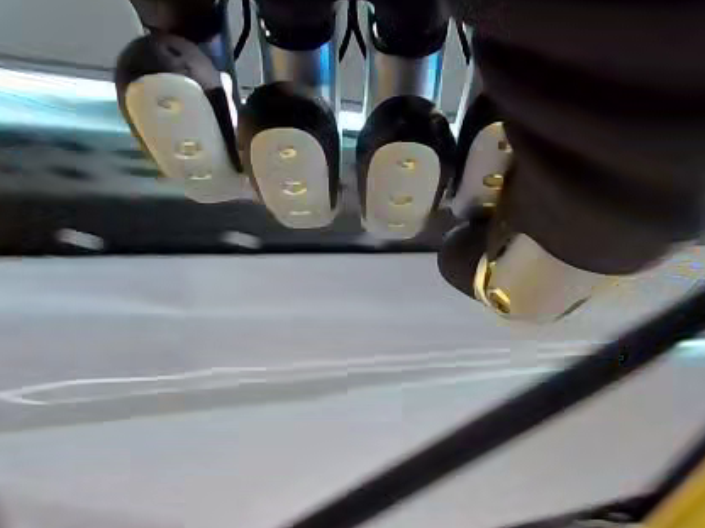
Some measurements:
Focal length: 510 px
Point (380, 9) sits 3 inches from the camera.
The distance from the camera to point (517, 137) is 3 inches.
In this photo, of point (641, 246) and point (480, 92), the more distant one is point (480, 92).
Point (641, 246) lies at a distance from point (326, 33) of about 3 inches.
